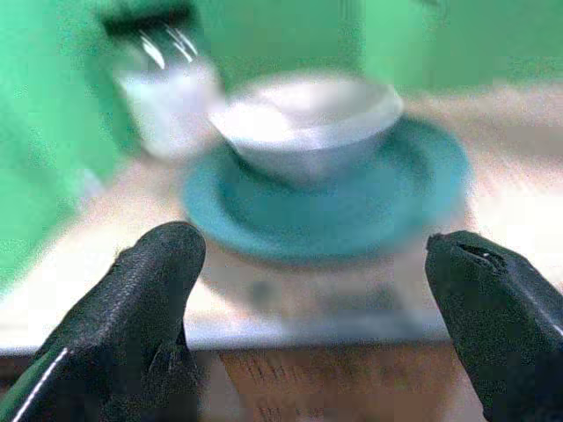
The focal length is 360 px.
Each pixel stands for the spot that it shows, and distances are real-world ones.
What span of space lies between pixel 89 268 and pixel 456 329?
0.268 meters

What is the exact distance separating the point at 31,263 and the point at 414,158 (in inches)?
12.82

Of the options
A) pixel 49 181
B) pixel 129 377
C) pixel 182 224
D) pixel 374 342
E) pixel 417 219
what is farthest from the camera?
pixel 49 181

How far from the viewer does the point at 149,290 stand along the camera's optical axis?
6.9 centimetres

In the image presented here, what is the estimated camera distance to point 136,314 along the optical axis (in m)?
0.065

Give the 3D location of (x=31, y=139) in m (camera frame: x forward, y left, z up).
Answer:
(0.304, 0.214, 0.062)

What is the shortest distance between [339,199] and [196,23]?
0.921 ft

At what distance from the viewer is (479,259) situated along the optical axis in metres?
0.078

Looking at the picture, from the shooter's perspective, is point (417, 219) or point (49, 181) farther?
point (49, 181)

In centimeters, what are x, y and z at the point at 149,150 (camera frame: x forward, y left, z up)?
(39.7, 14.7, 6.8)

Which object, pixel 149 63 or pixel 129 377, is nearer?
pixel 129 377

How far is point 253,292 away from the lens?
23.0 centimetres

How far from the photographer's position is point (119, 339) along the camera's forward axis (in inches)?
2.38

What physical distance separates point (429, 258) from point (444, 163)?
0.684 feet

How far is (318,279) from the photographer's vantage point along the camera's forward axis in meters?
0.231

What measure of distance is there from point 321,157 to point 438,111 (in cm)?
23.3

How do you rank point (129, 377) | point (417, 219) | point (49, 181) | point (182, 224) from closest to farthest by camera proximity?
point (129, 377)
point (182, 224)
point (417, 219)
point (49, 181)

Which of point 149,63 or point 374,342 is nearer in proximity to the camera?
point 374,342

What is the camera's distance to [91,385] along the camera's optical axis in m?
0.057

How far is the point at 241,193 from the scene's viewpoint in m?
0.305

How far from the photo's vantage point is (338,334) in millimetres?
199

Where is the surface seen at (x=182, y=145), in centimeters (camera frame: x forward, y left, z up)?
(39.3, 11.0, 7.3)

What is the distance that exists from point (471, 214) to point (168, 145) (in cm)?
29.9
